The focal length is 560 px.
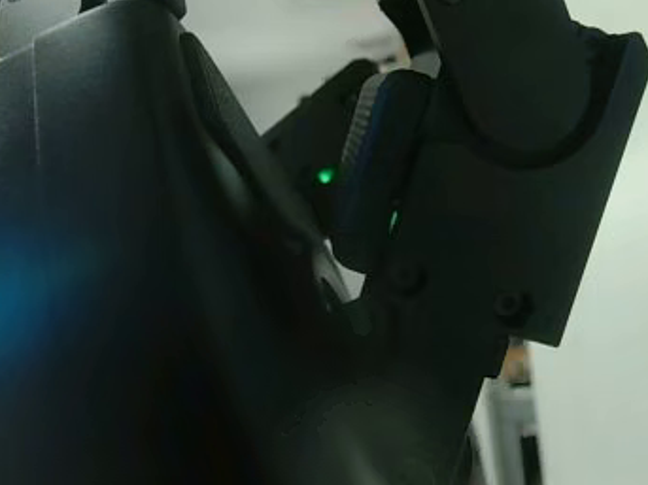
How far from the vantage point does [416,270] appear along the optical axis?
0.076 metres

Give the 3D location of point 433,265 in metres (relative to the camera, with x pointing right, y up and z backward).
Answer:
(0.015, -0.003, -0.076)

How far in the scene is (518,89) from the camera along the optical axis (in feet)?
0.229

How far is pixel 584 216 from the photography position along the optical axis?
0.073 m

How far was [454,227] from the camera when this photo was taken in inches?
2.95

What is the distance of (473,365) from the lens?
7.8 cm

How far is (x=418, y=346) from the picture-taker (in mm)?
78

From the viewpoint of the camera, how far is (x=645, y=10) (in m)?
0.216

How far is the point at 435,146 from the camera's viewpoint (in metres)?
0.073

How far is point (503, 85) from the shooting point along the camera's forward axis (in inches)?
2.75

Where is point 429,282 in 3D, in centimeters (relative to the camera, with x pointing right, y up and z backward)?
(1.4, -0.5, -7.7)

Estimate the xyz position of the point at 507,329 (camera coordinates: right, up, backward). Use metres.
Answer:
(0.025, -0.011, -0.077)
